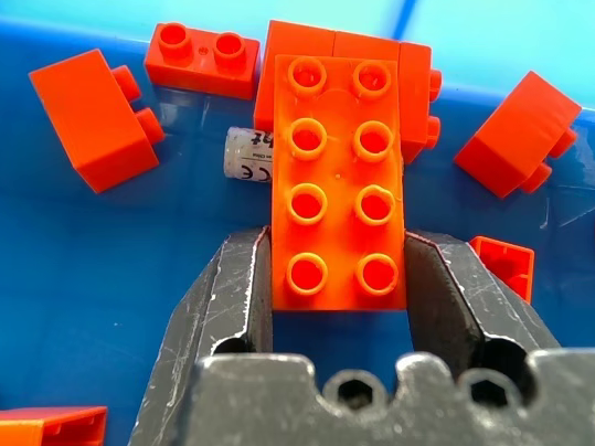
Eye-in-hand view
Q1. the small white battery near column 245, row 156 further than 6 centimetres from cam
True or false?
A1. true

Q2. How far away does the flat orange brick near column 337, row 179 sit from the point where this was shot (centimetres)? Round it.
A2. 10 centimetres

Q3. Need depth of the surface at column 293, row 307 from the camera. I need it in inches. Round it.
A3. 4 inches

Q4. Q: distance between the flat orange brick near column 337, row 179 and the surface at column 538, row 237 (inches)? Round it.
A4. 3 inches

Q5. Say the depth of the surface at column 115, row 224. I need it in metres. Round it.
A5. 0.12 metres

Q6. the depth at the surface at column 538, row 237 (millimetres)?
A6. 129 millimetres

